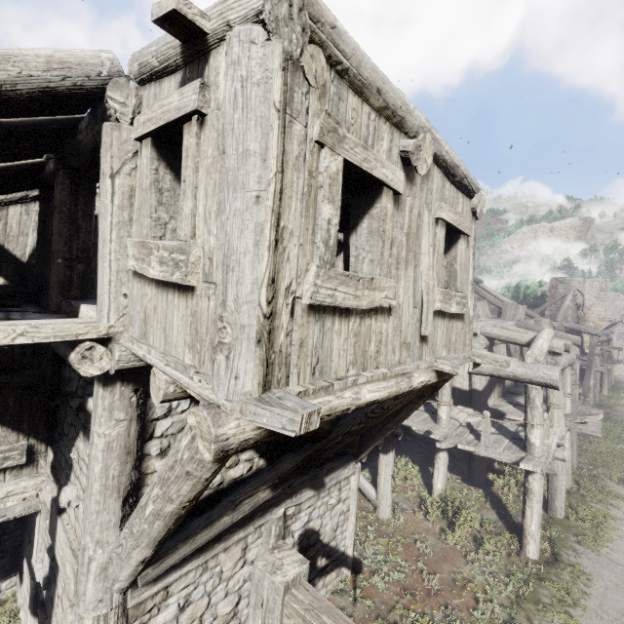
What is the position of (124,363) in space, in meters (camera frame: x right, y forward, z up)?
(-1.90, 3.16, -0.52)

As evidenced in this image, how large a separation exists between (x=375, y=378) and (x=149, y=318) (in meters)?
2.28

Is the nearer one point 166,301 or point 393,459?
point 166,301

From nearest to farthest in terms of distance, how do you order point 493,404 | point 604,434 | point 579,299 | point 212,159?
point 212,159, point 493,404, point 604,434, point 579,299

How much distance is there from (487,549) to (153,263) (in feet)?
34.3

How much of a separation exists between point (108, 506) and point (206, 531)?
44.1 inches

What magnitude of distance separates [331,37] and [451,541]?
34.9 ft

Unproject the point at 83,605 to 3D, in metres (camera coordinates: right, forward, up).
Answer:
(-2.48, 3.39, -3.19)

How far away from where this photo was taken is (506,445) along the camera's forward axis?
888cm

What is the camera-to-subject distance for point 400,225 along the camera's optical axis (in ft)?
11.4

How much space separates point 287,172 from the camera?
2189 millimetres

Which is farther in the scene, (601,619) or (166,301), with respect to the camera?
(601,619)

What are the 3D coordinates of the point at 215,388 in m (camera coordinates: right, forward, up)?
(-0.62, 2.01, -0.49)

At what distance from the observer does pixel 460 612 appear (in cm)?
655

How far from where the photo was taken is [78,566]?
3.49 metres

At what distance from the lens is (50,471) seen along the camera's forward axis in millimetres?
5000

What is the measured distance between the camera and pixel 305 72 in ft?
7.30

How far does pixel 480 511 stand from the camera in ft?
31.7

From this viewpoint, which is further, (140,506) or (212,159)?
(140,506)

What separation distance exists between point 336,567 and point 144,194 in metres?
8.09

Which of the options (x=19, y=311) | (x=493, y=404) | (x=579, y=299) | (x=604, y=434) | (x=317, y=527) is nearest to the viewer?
(x=19, y=311)

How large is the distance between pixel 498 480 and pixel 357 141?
42.5 ft

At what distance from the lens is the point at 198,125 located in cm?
241
